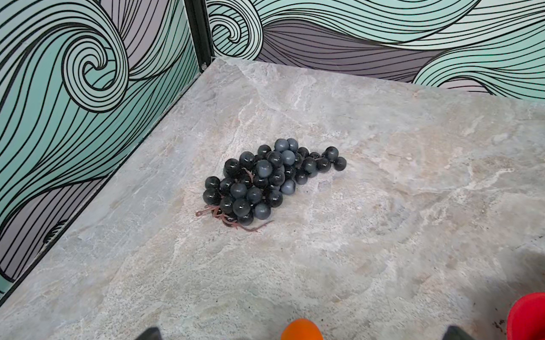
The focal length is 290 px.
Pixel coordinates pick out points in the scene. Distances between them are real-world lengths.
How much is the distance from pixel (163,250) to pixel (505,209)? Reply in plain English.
The Euclidean distance from pixel (163,250) to pixel (505,209) measures 0.416 m.

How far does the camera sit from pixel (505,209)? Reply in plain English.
From the viewpoint of this photo, pixel (505,209) is 0.334 m away.

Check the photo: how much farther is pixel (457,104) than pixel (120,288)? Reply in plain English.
Seen from the camera, pixel (457,104) lies further off than pixel (120,288) by about 0.191 m.

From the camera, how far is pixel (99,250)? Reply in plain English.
Pixel (99,250) appears at a camera distance of 0.329 m.

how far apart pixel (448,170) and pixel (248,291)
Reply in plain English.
Taking depth into account, pixel (448,170) and pixel (248,291) are 0.312 m apart.

